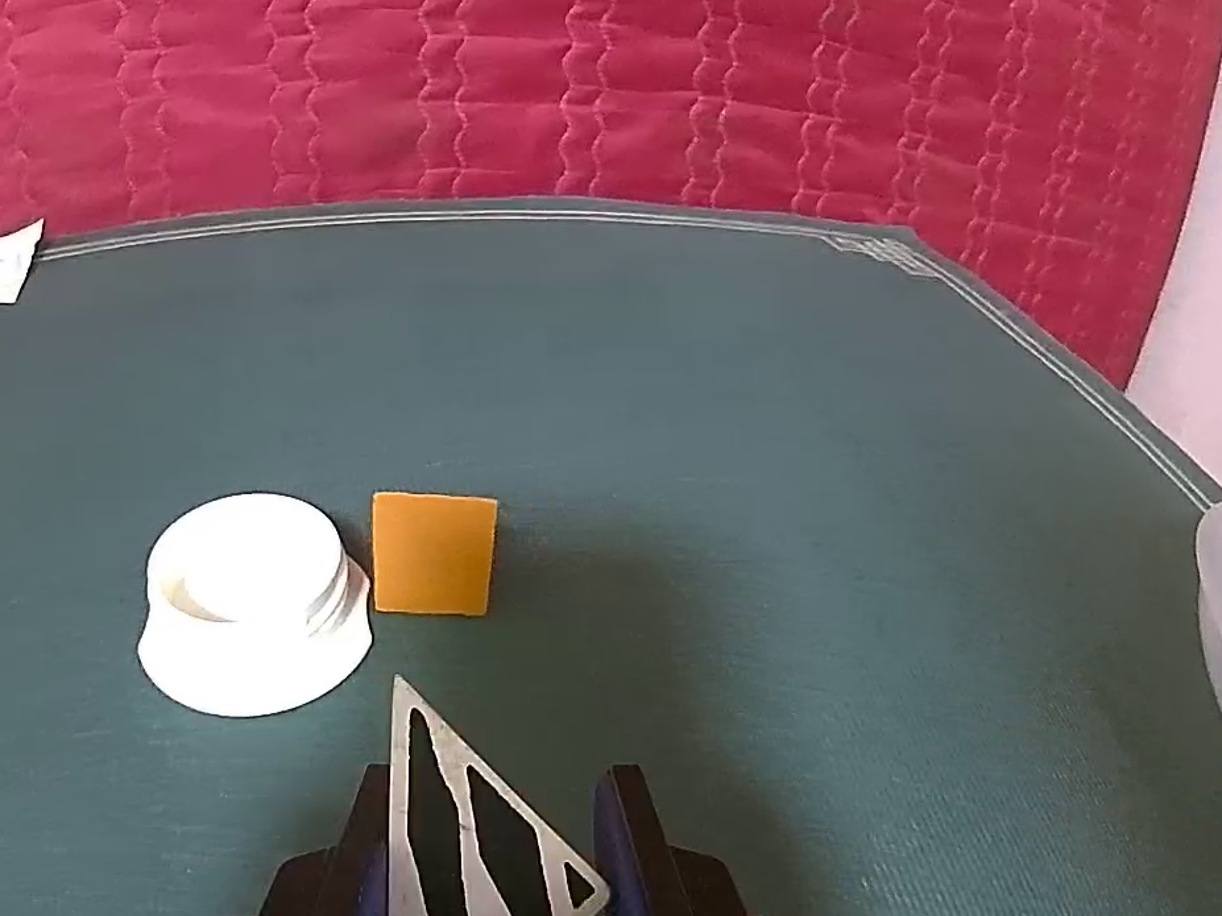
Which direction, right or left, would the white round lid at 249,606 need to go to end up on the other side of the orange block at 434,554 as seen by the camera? right
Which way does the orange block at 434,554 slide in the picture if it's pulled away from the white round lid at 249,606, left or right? right
